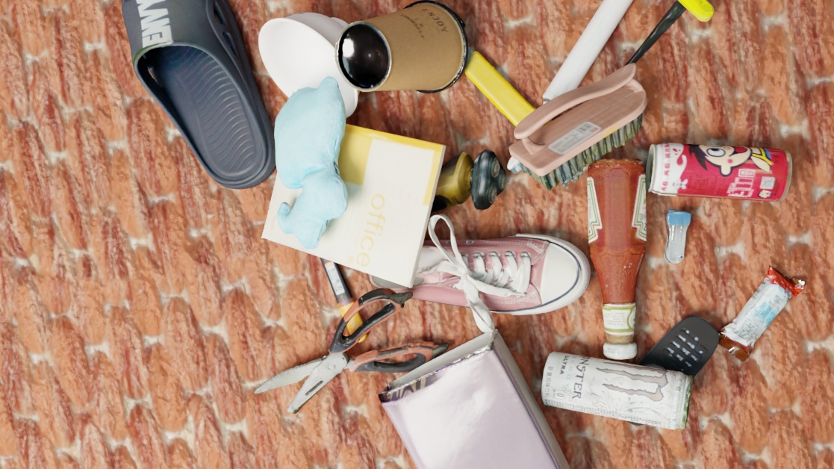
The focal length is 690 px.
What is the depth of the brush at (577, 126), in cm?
67.2
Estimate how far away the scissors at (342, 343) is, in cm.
73.9
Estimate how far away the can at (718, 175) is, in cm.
69.4
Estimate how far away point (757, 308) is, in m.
0.703
